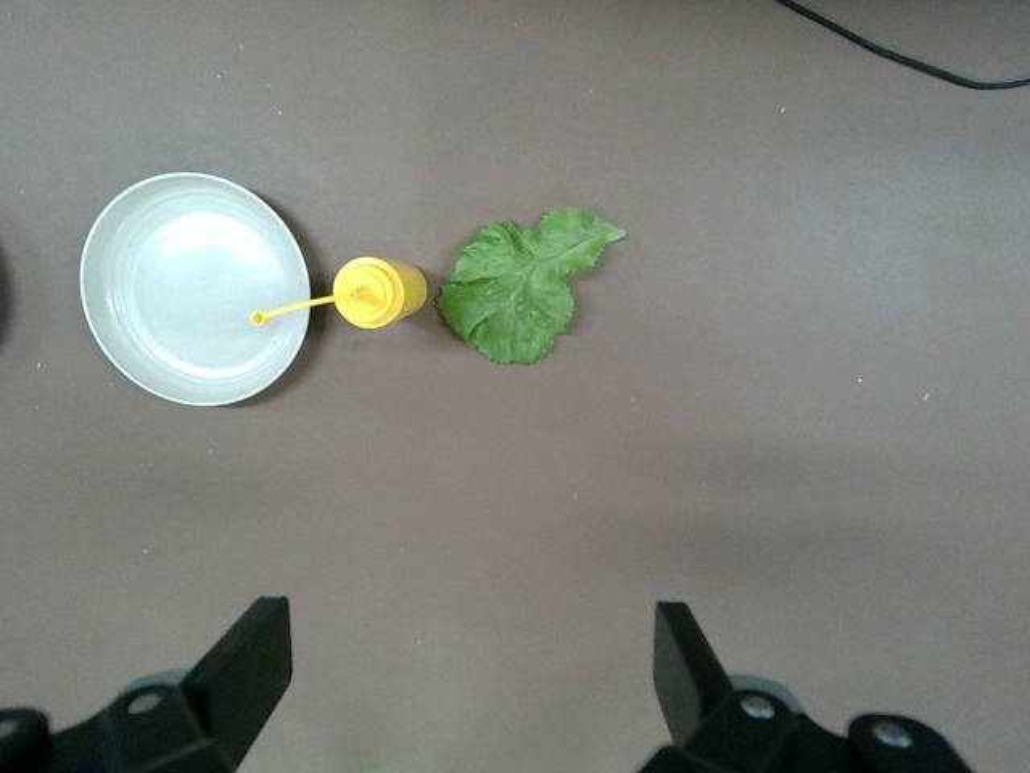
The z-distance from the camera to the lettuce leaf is 544mm.
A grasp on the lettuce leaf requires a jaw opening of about 104mm.
